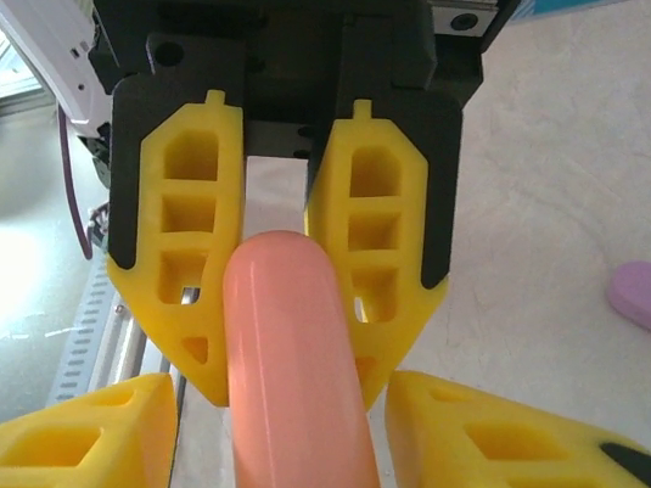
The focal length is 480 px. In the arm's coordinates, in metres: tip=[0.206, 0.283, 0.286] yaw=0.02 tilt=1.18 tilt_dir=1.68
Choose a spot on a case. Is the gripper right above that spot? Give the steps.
Case: at (290, 326)
Where the gripper would land: (279, 398)
Offset right in the picture ≈ 0.007 m
Offset up in the picture ≈ 0.004 m
Picture right, in the arm's axes = (cos(yaw), sin(yaw)) = (cos(0.02), sin(0.02)) = (1.000, 0.020)
Picture up, in the arm's axes = (-sin(yaw), cos(yaw)) = (-0.020, 1.000)
Move = offset right × picture right + offset up × picture up = 0.007 × (1.000, 0.020) + 0.004 × (-0.020, 1.000) = (0.007, 0.004) m
Target = tip + move = (0.206, 0.283) + (0.007, 0.004) = (0.213, 0.287) m
Length of the move = √(0.007² + 0.004²) = 0.008 m
Lined up (within 0.02 m)? 0.008 < 0.02, so yes
